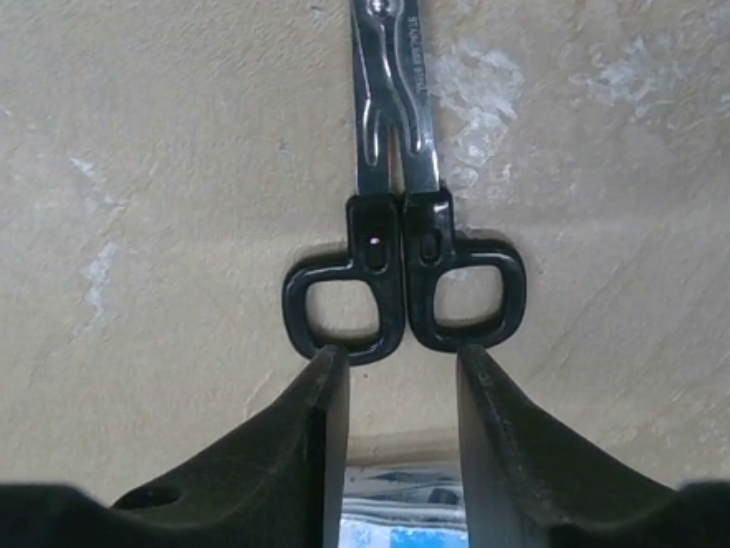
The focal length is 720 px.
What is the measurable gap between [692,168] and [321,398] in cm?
11.7

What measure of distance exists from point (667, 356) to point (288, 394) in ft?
0.433

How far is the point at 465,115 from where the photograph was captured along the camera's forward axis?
0.165 metres

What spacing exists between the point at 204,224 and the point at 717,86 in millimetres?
126

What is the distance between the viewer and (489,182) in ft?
0.569

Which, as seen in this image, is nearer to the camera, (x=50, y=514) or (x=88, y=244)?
(x=50, y=514)

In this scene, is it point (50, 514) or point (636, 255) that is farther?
point (636, 255)

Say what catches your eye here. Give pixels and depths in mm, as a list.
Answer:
- scissors (398, 124): 163 mm

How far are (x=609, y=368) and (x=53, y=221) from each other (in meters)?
0.153

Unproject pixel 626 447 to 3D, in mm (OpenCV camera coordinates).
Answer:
(82, 54, 219)

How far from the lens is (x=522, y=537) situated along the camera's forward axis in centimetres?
6.5

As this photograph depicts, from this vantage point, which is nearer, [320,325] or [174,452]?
[320,325]

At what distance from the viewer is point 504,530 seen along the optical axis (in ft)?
0.252

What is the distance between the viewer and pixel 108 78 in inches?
6.27

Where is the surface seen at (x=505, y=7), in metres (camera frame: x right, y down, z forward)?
(0.030, -0.057, 0.154)

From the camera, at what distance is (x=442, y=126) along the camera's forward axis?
0.166 meters

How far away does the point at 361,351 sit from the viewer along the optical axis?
0.192 meters

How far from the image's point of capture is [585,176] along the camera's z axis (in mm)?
173
